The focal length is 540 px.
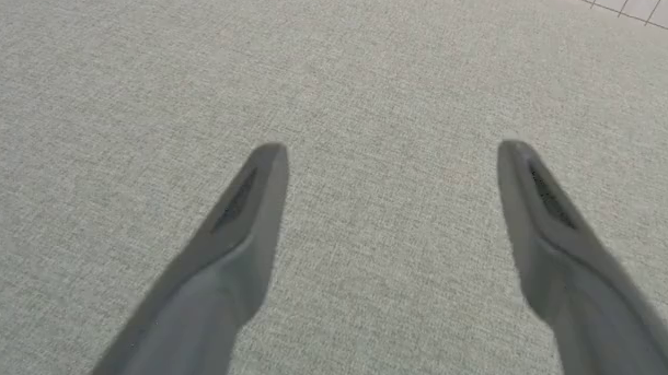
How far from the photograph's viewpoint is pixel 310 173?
243mm

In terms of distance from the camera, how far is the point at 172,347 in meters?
0.072

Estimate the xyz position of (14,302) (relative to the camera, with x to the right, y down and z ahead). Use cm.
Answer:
(-11.0, 3.9, 19.6)

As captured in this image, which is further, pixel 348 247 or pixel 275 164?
pixel 348 247

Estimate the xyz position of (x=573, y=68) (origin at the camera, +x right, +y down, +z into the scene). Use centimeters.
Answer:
(15.6, -7.7, 33.1)

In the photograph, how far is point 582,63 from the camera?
33.8 centimetres

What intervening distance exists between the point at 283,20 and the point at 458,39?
112mm

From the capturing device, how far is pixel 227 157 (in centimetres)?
24.3

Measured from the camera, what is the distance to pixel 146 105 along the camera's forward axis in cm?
26.0

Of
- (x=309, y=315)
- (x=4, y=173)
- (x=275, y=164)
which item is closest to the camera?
(x=275, y=164)

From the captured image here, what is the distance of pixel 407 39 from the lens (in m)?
0.323

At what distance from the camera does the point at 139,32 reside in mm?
301

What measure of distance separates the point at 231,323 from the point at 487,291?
151mm

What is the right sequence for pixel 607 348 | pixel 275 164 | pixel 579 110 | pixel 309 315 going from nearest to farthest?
1. pixel 607 348
2. pixel 275 164
3. pixel 309 315
4. pixel 579 110

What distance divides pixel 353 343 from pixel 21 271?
12.2cm

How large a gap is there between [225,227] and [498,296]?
15.2cm

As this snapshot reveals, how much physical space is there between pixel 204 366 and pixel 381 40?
0.272 m

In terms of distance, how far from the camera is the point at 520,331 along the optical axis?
0.671 feet

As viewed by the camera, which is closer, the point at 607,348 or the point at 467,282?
the point at 607,348

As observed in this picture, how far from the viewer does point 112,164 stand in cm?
23.5

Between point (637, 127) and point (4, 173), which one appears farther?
point (637, 127)

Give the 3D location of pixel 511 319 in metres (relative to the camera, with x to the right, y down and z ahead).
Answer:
(0.069, 0.050, 0.207)

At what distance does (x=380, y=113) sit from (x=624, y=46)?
0.229 metres
